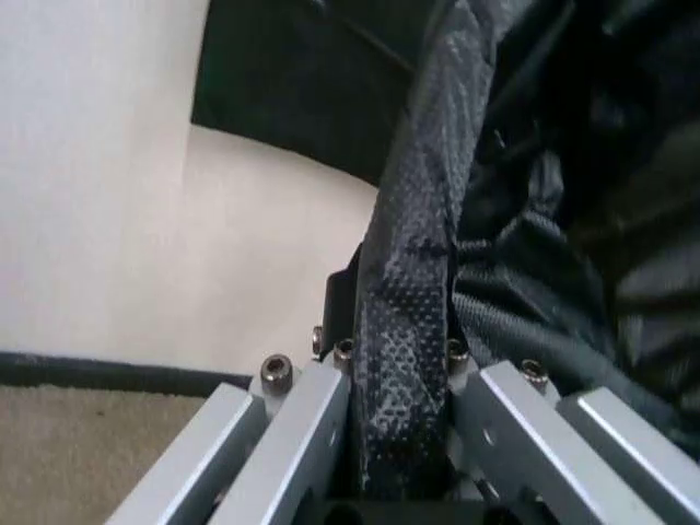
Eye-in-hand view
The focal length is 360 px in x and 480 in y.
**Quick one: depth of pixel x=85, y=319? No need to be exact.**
roughly 48 centimeters

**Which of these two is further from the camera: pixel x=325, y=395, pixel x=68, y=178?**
pixel x=68, y=178

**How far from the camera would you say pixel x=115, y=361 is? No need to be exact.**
roughly 54 centimeters

